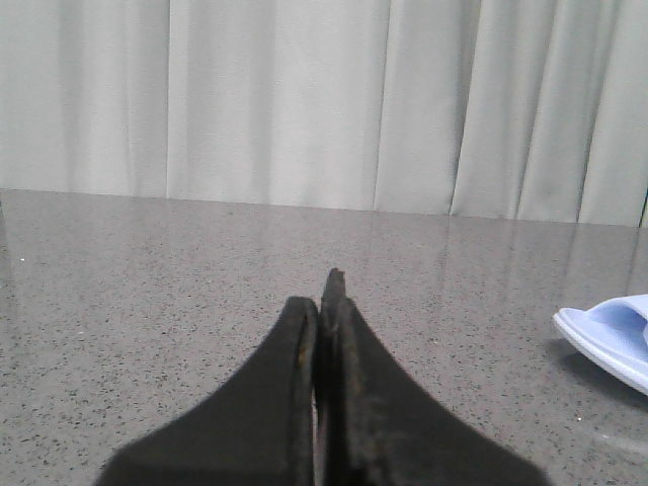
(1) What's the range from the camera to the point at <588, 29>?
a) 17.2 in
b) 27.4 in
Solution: b
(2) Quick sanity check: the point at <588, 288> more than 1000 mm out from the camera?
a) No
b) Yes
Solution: a
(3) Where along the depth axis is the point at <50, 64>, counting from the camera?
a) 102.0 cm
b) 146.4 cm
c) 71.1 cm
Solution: c
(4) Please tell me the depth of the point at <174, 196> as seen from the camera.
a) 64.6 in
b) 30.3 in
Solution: b
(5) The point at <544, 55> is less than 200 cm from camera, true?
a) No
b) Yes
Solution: b
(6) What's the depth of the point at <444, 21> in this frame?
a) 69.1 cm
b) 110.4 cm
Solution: a
